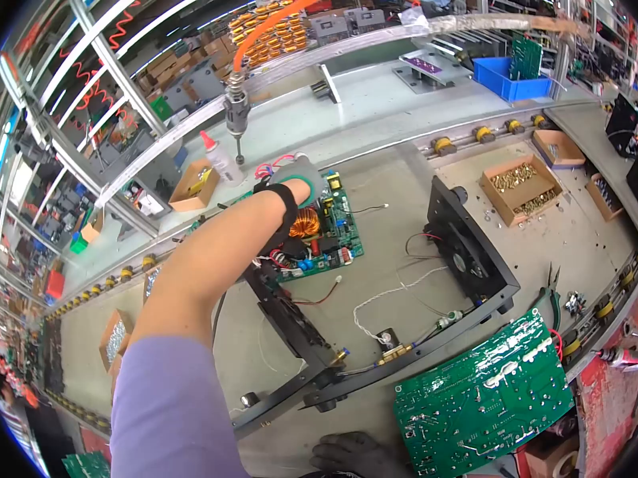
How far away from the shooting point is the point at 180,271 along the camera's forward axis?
0.591 feet

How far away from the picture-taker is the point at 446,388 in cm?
23.0

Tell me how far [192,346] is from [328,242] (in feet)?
1.030

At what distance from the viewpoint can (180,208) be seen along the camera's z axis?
2.056 feet

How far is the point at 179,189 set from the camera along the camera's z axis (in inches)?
25.52

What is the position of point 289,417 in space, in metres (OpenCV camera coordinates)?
(-0.048, 0.281, 0.308)

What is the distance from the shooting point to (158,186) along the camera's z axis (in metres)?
0.609

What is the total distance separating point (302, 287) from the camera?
421 millimetres

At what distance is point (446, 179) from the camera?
1.769 ft

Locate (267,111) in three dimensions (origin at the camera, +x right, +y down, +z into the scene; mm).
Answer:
(-190, -462, 790)

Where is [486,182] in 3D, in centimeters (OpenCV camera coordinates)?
(39.1, -13.0, 46.4)

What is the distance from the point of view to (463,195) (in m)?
0.290

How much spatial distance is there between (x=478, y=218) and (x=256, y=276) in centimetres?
48.1

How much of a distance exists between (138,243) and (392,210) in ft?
2.524

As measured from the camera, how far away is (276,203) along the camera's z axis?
0.282 m

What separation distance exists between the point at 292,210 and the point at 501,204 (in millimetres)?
445
